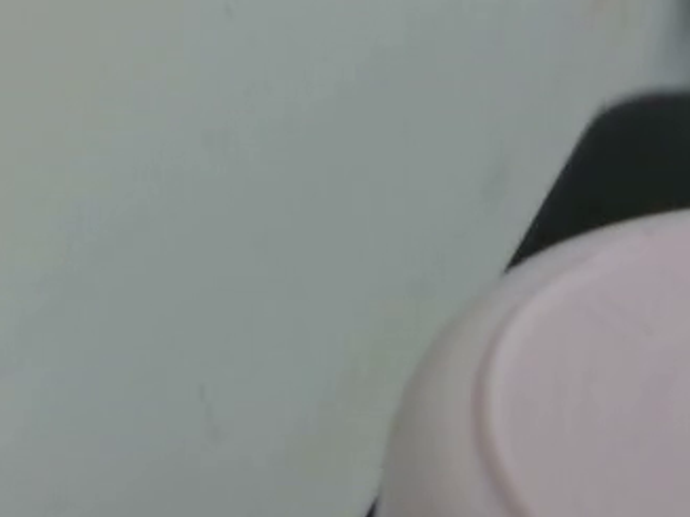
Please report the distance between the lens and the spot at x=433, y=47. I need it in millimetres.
Approximately 467 millimetres
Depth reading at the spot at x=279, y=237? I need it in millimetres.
Approximately 396 millimetres
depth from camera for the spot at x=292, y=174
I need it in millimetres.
Approximately 398 millimetres
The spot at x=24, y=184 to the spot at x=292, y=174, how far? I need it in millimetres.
Approximately 120 millimetres
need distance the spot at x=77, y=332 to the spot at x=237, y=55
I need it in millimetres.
Approximately 96 millimetres
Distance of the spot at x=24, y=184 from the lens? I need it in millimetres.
Approximately 294 millimetres
